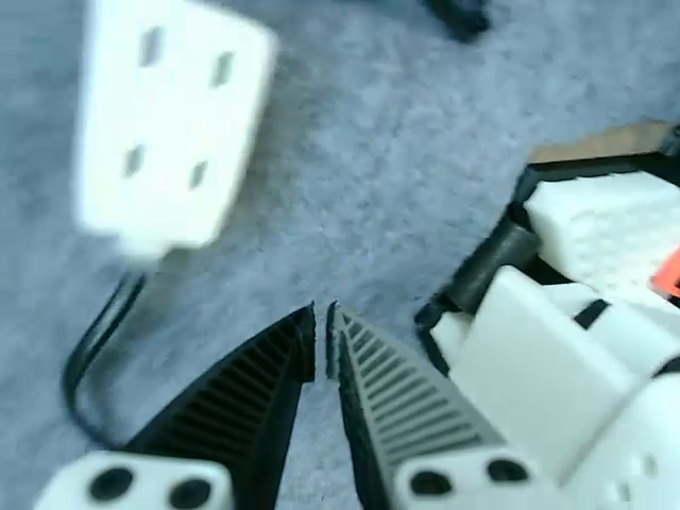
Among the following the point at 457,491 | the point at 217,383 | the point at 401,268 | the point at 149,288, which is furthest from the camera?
the point at 401,268

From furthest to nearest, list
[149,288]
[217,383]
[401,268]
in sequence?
[401,268] → [149,288] → [217,383]

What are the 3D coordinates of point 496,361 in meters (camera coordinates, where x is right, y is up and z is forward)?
(0.048, -0.033, 0.148)

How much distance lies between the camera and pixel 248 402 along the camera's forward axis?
0.312 ft

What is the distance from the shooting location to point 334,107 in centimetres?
11.7

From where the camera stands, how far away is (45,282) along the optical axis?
117 millimetres

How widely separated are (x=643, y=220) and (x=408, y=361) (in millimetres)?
104

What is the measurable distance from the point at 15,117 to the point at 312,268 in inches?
3.12

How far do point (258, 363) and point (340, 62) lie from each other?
7.1 centimetres

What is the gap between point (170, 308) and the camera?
13.3 centimetres

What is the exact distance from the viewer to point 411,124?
0.126m

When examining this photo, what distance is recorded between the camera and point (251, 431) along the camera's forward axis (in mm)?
89

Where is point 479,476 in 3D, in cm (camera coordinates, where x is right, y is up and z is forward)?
(2.1, -3.4, 7.3)

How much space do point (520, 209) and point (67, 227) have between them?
129 millimetres

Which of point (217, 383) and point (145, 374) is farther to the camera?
point (145, 374)

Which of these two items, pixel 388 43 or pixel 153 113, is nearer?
pixel 153 113

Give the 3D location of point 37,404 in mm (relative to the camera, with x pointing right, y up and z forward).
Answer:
(-85, -42, 136)

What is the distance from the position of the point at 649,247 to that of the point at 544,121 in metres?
0.061

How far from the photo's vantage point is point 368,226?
0.139 meters

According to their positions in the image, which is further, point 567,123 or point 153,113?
point 567,123

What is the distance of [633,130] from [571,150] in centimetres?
2.5

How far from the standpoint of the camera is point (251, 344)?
0.110 m

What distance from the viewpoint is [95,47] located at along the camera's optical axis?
80 mm
